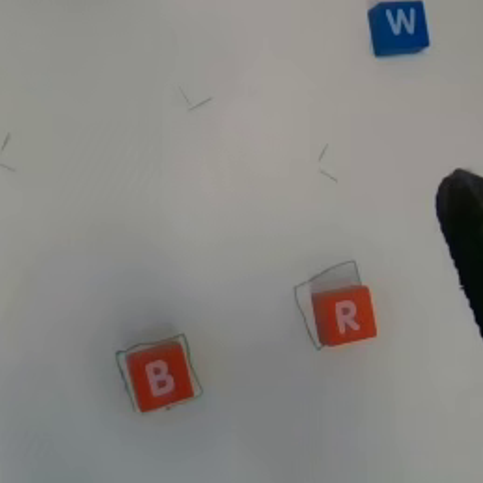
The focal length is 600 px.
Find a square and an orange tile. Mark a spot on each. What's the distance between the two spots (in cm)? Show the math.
Square: pixel (398, 17), depth ≈ 36.0 cm
Orange tile: pixel (344, 310), depth ≈ 34.0 cm
Gap across the image ≈ 17.7 cm
Depth gap = 36.0 - 34.0 = 2.0 cm
Total distance = √(gap across the image² + depth gap²) = √(17.7² + 2.0²) = 17.8 cm
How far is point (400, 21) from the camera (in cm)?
36.0
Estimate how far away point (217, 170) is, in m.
0.348
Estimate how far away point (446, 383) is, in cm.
36.4
